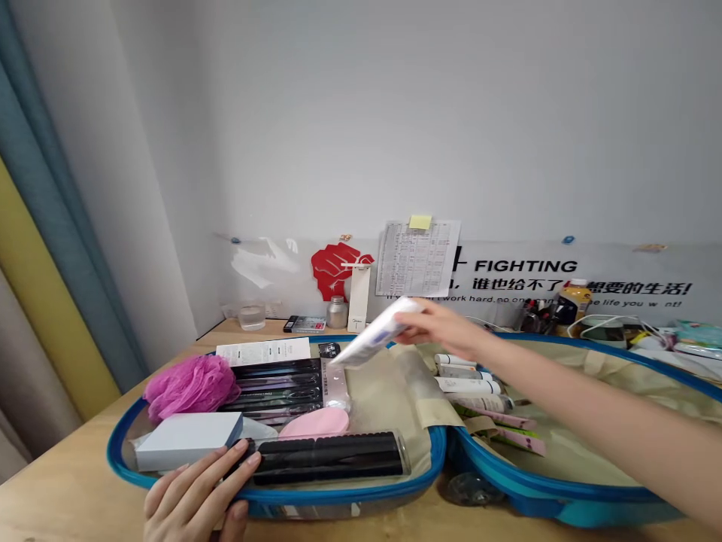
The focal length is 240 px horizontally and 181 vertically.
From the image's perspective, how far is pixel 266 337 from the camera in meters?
0.676

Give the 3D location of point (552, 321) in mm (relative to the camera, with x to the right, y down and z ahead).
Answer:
(560, 201, 766)

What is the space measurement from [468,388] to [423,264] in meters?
0.434

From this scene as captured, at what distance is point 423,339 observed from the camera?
0.339 meters

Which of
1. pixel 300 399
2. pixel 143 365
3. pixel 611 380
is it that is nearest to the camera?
pixel 300 399

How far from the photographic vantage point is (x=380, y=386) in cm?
39.2

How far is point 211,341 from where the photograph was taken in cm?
64.6

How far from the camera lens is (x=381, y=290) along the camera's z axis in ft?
2.549

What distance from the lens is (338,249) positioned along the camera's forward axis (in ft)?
2.386

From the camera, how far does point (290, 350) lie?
0.432 m

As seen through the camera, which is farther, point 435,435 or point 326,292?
point 326,292

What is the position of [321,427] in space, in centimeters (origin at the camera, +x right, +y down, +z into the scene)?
(-5.4, 28.2, 31.0)

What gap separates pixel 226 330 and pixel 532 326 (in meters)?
0.938

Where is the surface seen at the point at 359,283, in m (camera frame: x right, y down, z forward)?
(-0.008, 0.052, 0.733)

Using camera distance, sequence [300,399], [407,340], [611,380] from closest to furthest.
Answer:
[407,340]
[300,399]
[611,380]

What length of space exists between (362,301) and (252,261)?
0.415m

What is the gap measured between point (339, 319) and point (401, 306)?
19.04 inches

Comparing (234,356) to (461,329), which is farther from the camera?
(234,356)

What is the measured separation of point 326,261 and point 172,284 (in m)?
0.426

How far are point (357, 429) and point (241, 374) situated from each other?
0.893ft

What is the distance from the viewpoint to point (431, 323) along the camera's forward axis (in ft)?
0.919

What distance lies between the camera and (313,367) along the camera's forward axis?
453 mm

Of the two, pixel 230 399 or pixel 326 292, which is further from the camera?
pixel 326 292
